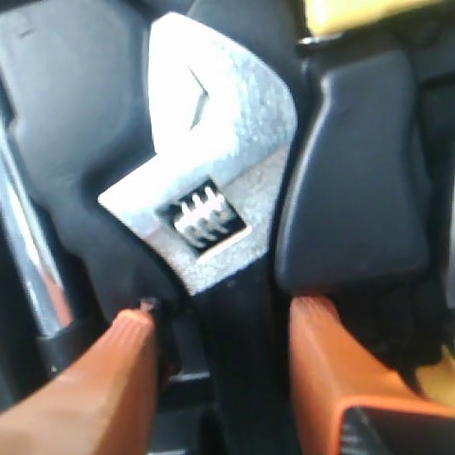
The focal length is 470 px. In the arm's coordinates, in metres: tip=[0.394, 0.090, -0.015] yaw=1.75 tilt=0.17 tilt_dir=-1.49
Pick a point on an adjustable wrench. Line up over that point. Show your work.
Adjustable wrench: pixel (212, 181)
Where the gripper would land: (227, 332)
Error right in the image ≈ -0.002 m
Error up in the image ≈ 0.043 m
Image right, in the arm's axes = (cos(yaw), sin(yaw)) = (cos(1.75), sin(1.75)) = (-0.178, 0.984)
Image up, in the arm's axes = (-sin(yaw), cos(yaw)) = (-0.984, -0.178)
Move = error right · image right + error up · image up = -0.002 · (-0.178, 0.984) + 0.043 · (-0.984, -0.178) = (-0.042, -0.010) m
Target = tip + move = (0.394, 0.090) + (-0.042, -0.010) = (0.352, 0.080) m
Distance to move = √((-0.042)² + (-0.010)²) = 0.043 m
Lined up to begin with (within 0.02 m)? 0.043 ≥ 0.02, so no
